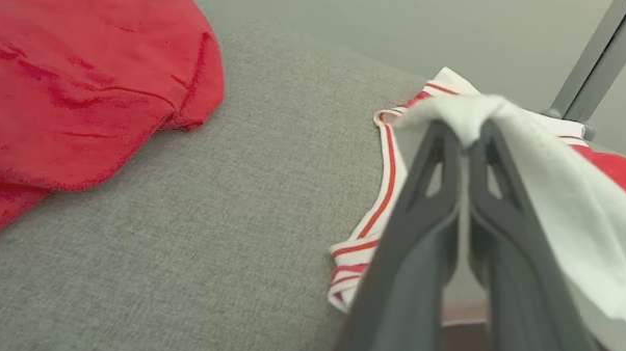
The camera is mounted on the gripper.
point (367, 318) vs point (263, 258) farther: Point (263, 258)
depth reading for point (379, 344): 0.064 m
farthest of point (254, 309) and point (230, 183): Point (230, 183)
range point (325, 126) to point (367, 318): 0.290 m
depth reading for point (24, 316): 0.224 m
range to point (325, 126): 0.352 m
